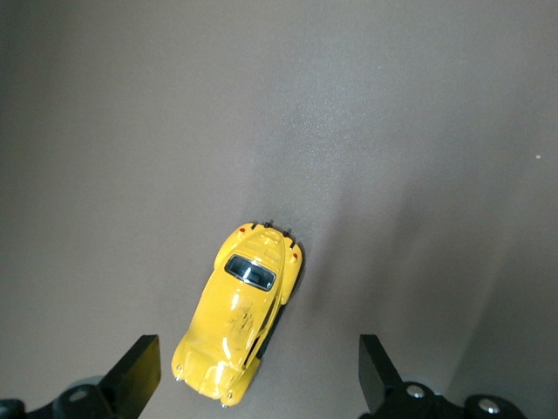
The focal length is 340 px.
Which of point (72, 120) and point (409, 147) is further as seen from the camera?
point (72, 120)

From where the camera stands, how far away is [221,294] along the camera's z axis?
0.579ft

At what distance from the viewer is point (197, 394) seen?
21.9 cm

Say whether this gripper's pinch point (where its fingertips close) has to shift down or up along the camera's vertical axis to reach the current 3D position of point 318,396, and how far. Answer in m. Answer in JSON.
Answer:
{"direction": "down", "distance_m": 0.049}

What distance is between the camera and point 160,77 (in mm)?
210

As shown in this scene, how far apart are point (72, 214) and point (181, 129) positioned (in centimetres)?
9.7

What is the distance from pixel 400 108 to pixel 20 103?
0.817ft

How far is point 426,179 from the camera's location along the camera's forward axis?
18.5 centimetres

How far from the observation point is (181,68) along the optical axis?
0.207 metres

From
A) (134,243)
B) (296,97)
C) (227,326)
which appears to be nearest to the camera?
(227,326)

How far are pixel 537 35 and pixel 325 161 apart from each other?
4.88 inches

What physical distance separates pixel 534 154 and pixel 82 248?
10.92 inches

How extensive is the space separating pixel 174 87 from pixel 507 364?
250 mm

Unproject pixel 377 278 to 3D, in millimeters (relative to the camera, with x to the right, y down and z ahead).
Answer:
(55, 37, 193)

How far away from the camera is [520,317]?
0.180 m

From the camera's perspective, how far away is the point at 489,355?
0.184m

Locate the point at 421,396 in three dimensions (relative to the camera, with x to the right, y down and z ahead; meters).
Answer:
(0.042, 0.055, 0.100)

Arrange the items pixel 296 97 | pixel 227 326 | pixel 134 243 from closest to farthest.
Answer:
pixel 227 326 < pixel 296 97 < pixel 134 243

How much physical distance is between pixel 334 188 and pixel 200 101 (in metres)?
0.097

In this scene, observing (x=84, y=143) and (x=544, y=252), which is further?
(x=84, y=143)

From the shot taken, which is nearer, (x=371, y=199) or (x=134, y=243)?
(x=371, y=199)

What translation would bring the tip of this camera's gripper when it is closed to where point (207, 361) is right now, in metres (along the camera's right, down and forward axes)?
(-0.030, 0.019, 0.019)

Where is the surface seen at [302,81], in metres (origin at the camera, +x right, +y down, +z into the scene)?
(0.012, -0.076, 0.194)

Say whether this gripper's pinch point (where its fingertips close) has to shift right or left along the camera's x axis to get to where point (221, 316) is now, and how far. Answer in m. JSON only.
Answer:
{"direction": "left", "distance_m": 0.021}

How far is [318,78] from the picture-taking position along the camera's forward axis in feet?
0.632

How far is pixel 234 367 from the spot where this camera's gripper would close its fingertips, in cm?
3.0

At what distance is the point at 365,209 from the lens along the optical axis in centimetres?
19.2
